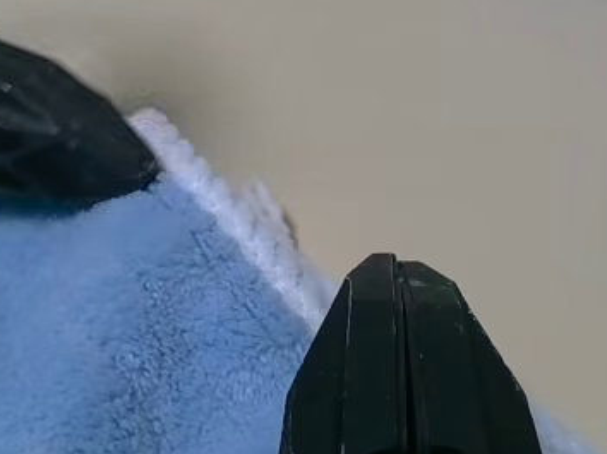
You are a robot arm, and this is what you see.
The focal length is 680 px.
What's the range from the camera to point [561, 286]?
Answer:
6.8 inches
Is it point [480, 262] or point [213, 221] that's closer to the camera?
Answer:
point [213, 221]
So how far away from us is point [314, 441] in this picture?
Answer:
3.2 inches
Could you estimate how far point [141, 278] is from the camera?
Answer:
5.7 inches
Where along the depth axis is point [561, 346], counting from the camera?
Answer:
6.3 inches
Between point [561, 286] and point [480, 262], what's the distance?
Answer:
0.8 inches
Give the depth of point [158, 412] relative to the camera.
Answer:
5.1 inches
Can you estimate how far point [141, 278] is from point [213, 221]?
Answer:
0.8 inches
